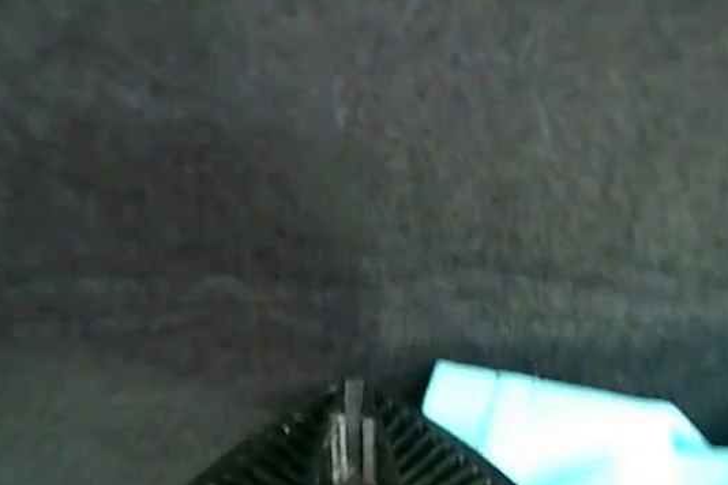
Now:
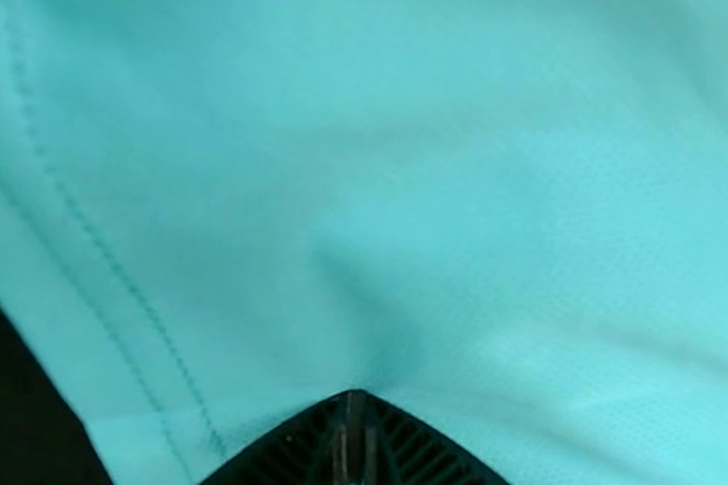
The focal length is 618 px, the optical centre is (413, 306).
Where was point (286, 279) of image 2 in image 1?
hidden
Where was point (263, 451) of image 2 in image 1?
on the gripper
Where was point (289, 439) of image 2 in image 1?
on the gripper
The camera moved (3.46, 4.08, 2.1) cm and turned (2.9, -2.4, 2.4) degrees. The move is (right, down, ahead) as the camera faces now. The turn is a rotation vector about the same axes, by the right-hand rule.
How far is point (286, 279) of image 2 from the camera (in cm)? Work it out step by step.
Match in image 1: hidden, so can't triangulate
Depth ≈ 12.3 cm
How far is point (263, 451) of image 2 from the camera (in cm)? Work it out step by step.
Match in image 1: it moves with the camera, so can't triangulate
Depth ≈ 10.6 cm
